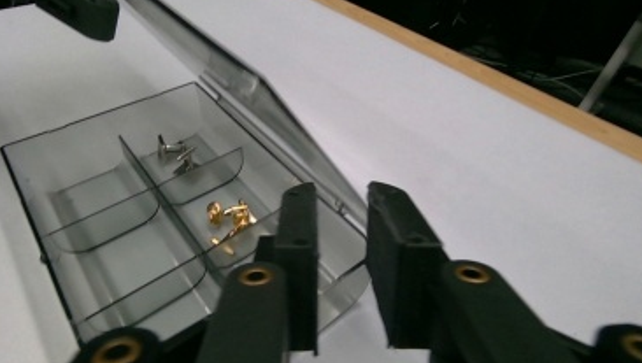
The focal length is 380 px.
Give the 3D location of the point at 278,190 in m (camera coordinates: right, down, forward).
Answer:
(-0.028, 0.006, 0.245)

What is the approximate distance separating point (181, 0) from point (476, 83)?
0.364 metres

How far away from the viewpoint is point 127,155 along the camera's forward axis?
0.836 feet

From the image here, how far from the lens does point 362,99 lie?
0.345 metres

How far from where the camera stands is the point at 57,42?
384 millimetres

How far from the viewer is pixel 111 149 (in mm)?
251

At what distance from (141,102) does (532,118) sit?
317 mm

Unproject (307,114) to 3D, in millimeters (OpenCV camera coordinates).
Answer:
(-11, -56, 324)

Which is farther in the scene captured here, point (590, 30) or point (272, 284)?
point (590, 30)

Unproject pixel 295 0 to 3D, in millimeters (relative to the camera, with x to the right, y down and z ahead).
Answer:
(-33, -234, 495)

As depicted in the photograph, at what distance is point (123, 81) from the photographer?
0.342 meters

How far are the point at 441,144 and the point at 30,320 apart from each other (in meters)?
0.288

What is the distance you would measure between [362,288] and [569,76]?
6.281 feet

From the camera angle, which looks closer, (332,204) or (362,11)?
(332,204)

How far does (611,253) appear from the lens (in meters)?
0.240

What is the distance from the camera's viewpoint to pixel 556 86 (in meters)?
1.650

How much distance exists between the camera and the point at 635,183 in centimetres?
28.7

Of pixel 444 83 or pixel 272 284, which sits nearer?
pixel 272 284

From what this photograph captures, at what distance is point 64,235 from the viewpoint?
7.76 inches

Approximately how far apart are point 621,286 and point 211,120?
277 millimetres

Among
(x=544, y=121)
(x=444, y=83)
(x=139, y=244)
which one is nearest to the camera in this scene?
(x=139, y=244)

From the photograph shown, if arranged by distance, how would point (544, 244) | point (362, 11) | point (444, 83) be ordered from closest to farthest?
point (544, 244), point (444, 83), point (362, 11)

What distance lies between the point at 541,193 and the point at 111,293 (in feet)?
0.927
